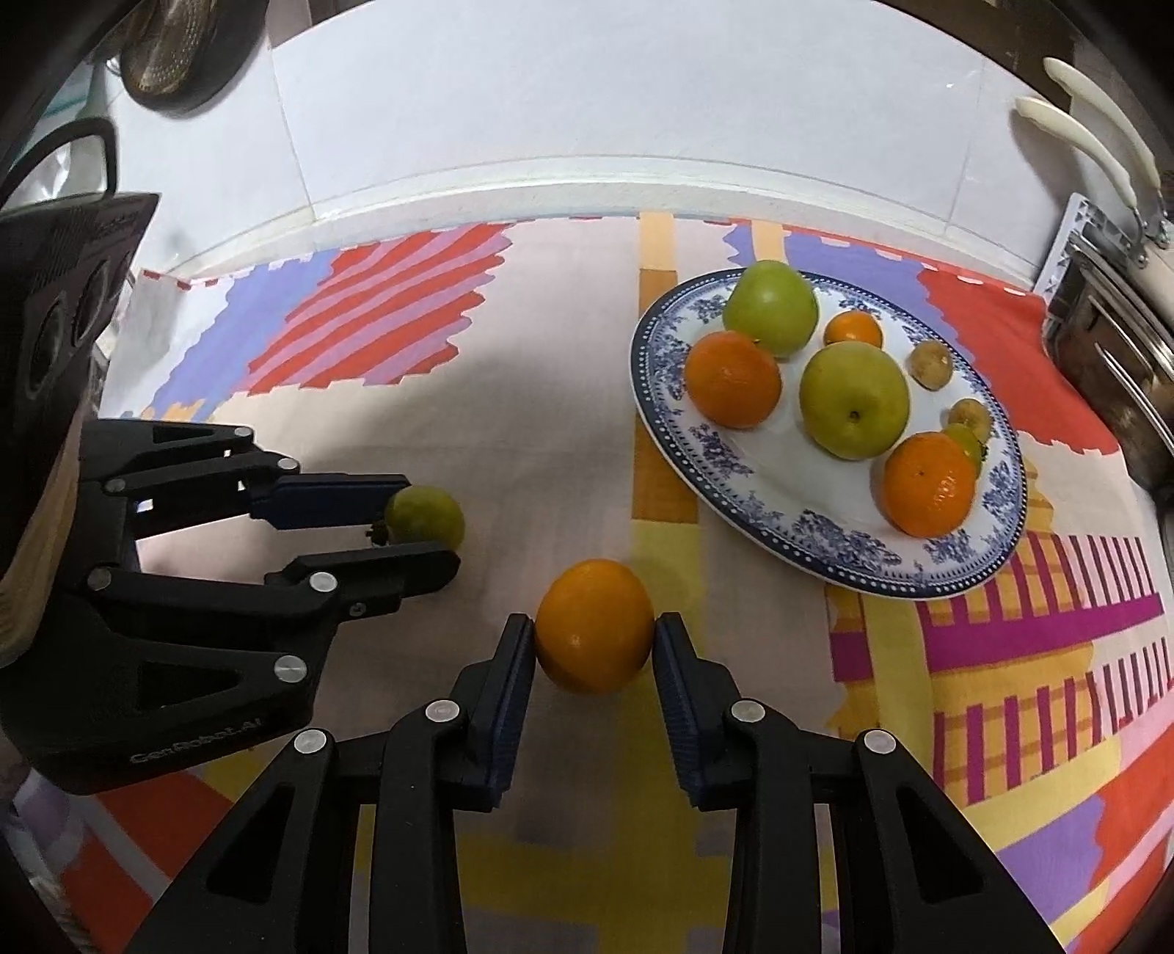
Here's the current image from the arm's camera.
Query: Planning a pinch grasp on the orange at <594, 626>: how wide is it, in cm?
Result: 3.1 cm
Query: Is the green fruit at <425, 516> farther from the camera than the orange at <594, 626>, or is it the other way around?
Result: the green fruit
Query: I'd like the distance from the camera to the blue-patterned white plate at <844, 566>. In cm, please.
Result: 13.7 cm
